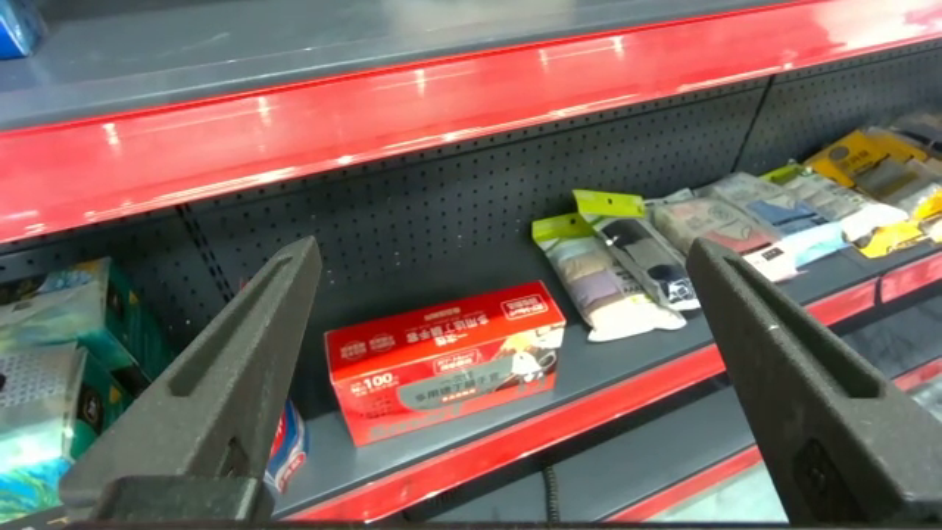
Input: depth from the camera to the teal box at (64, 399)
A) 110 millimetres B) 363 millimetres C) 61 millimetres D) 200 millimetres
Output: B
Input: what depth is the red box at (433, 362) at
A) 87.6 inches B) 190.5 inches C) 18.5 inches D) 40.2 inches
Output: C
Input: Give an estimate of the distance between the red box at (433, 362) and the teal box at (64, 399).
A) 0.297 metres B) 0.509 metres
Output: A
